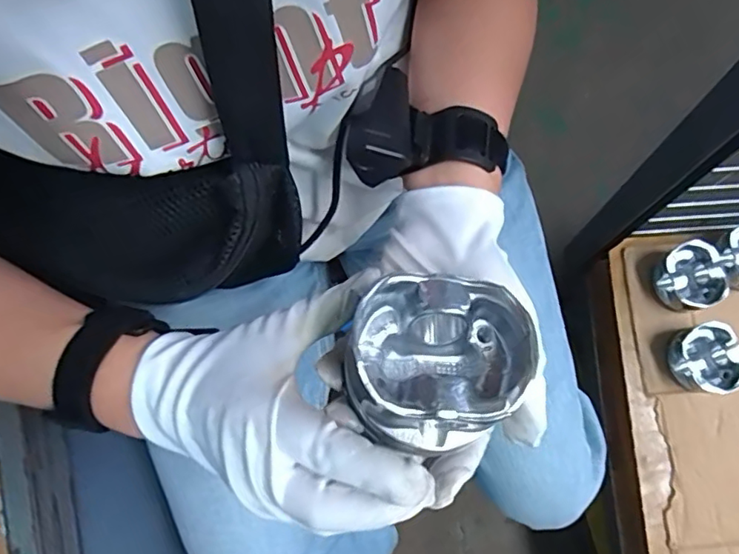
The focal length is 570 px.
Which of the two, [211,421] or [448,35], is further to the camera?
[448,35]

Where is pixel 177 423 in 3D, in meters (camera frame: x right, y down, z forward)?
(-0.096, 0.075, 0.306)

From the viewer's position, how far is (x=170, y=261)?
328 mm

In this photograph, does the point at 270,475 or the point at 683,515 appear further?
the point at 683,515

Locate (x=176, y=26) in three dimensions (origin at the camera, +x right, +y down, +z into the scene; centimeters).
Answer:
(-8.0, -10.6, 25.0)

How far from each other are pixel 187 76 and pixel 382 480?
0.197 m

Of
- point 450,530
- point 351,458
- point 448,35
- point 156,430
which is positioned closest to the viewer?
point 351,458

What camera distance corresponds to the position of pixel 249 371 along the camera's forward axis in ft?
0.955

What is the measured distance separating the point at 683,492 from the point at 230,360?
2.133ft

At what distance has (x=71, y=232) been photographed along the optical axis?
34.0cm

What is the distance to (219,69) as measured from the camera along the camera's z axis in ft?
0.801

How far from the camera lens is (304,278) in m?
0.519

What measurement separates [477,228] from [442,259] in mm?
27

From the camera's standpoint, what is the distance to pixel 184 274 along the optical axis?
1.068ft

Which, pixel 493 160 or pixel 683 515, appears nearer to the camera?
pixel 493 160

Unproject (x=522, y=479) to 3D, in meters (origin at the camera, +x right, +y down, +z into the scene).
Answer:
(0.136, 0.179, 0.498)

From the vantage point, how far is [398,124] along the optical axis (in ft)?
1.081

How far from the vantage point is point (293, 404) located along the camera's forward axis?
270 mm

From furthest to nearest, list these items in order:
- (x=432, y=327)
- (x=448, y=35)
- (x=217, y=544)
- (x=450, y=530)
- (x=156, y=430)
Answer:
(x=450, y=530) → (x=217, y=544) → (x=448, y=35) → (x=156, y=430) → (x=432, y=327)

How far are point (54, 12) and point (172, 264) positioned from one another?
5.34 inches

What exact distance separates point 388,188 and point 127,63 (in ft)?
0.692

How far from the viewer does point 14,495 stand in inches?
14.55

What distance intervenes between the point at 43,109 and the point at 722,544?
815 millimetres
